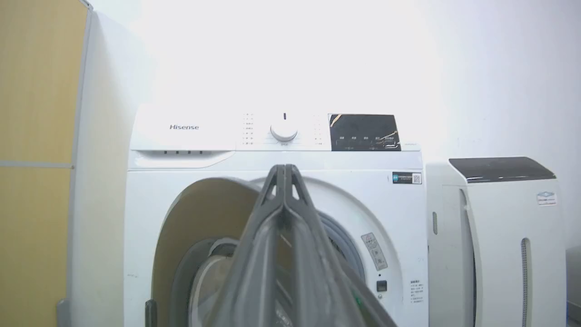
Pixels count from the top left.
Seen from the camera, the spot at pixel x=399, y=213 lies at a depth of 448 millimeters.
The spot at pixel x=86, y=91 is at a depth of 885 millimeters.
The distance between the lens and the spot at pixel x=396, y=57 is 980 millimeters.
Of the spot at pixel x=105, y=119 and the spot at pixel x=527, y=227, the more distant from the viewpoint is the spot at pixel x=105, y=119.
The spot at pixel x=105, y=119 and the spot at pixel x=399, y=213 are 1103 millimeters apart.
